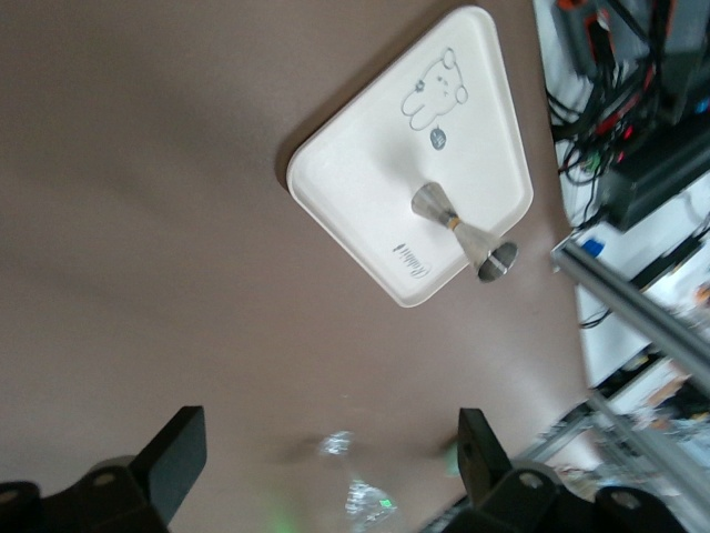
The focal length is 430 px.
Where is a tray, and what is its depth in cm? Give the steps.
Location: (366, 167)
Edges: (340, 244), (509, 93)
Size in the image = √((509 - 340)² + (244 - 93)²) = 227 px
Physical size ≈ 22.1 cm
Distance = focal length · physical size / size in the image = 430 · 22.1 / 227 = 41.9 cm
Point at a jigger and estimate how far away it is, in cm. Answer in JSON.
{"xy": [460, 230], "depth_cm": 41.7}
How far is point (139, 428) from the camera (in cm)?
48.1
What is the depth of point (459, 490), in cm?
162.9
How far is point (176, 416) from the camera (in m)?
0.140
